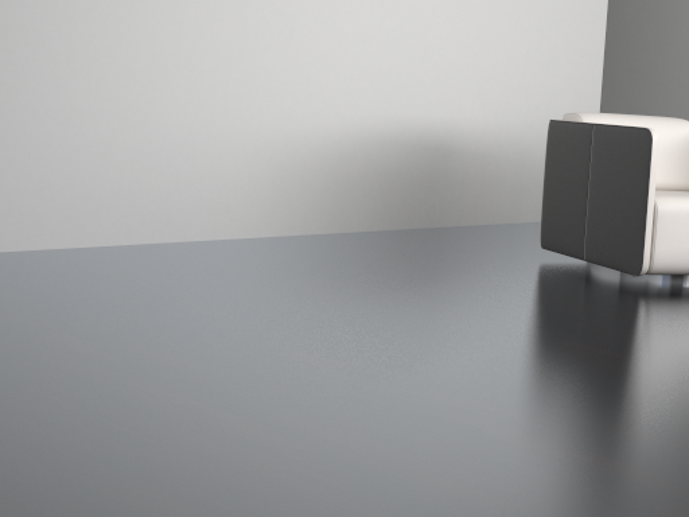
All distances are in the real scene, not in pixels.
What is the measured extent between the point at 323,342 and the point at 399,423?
837 mm

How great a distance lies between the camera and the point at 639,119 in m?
5.45

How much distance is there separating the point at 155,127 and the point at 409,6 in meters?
1.72

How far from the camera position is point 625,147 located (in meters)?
4.87

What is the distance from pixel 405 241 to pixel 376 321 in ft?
7.05

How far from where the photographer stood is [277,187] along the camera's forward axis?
19.1 ft

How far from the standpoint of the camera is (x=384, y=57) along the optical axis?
621cm

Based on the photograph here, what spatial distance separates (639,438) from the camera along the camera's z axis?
263 centimetres

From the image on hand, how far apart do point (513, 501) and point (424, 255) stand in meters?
3.34

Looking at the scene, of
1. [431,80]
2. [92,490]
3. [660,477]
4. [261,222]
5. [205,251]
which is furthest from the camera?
[431,80]

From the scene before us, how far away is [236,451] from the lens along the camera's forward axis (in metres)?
2.40

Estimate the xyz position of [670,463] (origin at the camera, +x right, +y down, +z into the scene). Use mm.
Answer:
(678, 426, 2448)

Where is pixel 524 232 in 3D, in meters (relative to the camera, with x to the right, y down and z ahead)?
(1.02, -0.15, 6.69)

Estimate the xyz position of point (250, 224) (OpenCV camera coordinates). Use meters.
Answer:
(-0.45, -0.17, 5.75)

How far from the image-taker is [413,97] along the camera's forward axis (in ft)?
21.0

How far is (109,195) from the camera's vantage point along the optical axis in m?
5.19

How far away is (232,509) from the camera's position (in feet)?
6.82

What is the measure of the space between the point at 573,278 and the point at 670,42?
14.5 ft

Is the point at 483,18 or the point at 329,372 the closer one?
the point at 329,372

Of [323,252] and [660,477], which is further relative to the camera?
[323,252]

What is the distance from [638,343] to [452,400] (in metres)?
1.03

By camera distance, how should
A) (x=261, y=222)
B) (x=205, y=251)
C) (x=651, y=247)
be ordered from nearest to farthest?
(x=651, y=247) → (x=205, y=251) → (x=261, y=222)

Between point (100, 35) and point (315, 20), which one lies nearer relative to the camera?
point (100, 35)
